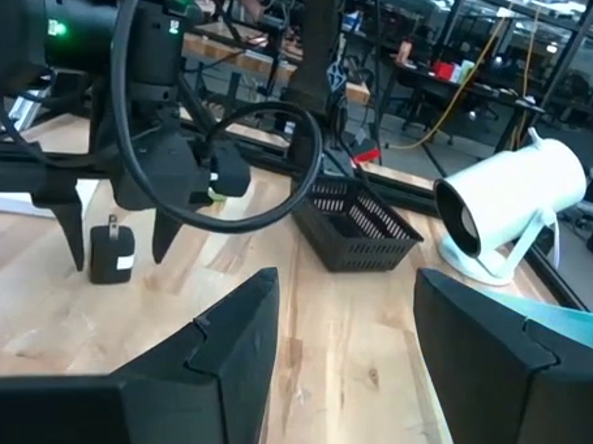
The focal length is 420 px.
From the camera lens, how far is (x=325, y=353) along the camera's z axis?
349 millimetres

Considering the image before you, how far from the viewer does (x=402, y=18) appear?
3912mm

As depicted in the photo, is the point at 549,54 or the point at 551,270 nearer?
the point at 551,270

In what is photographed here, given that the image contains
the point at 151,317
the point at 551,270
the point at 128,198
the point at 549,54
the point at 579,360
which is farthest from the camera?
the point at 549,54

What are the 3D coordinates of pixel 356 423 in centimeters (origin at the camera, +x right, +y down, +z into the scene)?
(4.2, 14.2, 29.7)

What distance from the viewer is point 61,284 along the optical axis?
341mm

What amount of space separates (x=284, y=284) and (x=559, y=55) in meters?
4.523

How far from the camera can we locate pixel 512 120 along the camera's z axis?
13.111ft

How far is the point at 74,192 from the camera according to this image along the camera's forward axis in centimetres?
30.5

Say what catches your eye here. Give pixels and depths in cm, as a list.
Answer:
- cube [111, 261]: 34.1 cm

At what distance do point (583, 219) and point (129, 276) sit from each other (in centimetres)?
384.9

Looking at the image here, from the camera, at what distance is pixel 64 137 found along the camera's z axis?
568mm

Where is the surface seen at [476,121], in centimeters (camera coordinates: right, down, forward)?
(178.2, -99.4, 410.8)

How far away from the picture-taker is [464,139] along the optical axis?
420.3 cm

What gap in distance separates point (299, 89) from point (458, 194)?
10.29 inches

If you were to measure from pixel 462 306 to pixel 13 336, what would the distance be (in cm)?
30.9

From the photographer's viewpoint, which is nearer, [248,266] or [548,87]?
[248,266]

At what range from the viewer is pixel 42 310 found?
1.029ft
